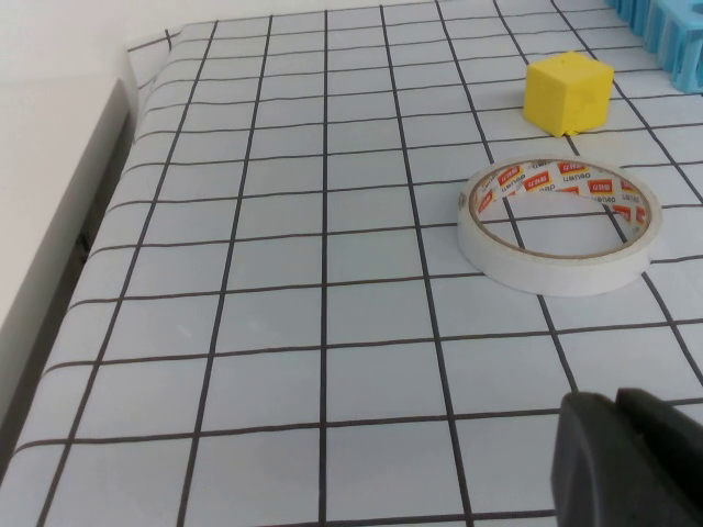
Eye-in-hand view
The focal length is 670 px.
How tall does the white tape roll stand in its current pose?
It stands 20 millimetres high.
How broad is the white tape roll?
94 millimetres or so.
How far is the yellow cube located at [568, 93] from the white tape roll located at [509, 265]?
Around 149 millimetres, point to point.
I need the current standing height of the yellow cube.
Its top is 39 millimetres up.
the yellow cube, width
I'd say 50 millimetres.
